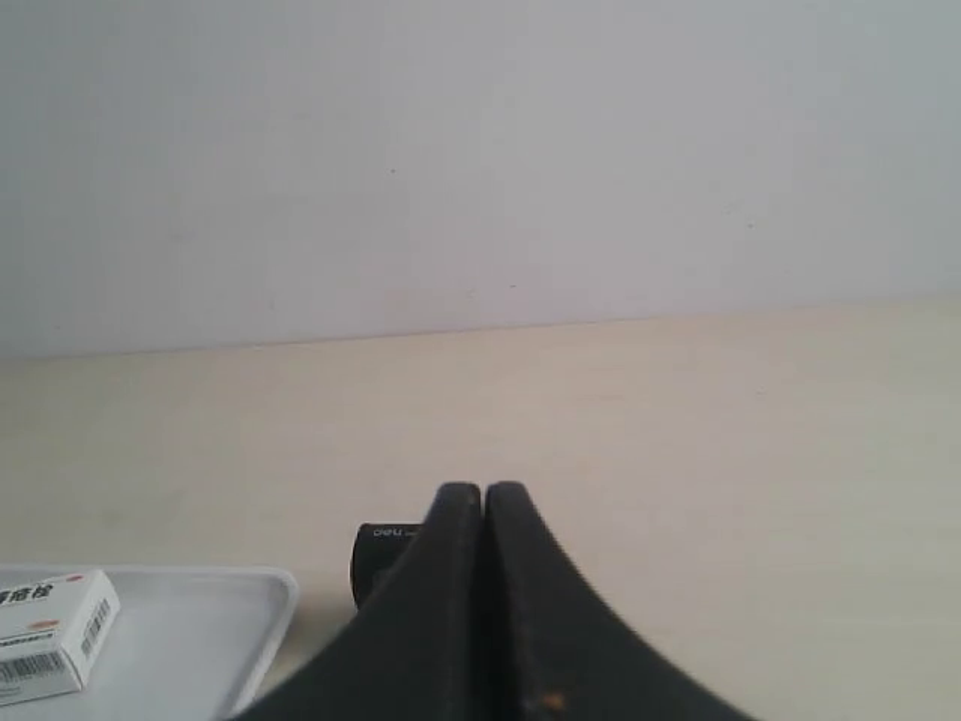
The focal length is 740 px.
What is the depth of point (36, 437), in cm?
64.4
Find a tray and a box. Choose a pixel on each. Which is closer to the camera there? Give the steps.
Tray: pixel (225, 624), depth ≈ 40.5 cm
Box: pixel (53, 630), depth ≈ 36.5 cm
Depths: 36.5 < 40.5
Answer: box
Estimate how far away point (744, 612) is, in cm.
36.6
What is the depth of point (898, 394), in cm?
50.5
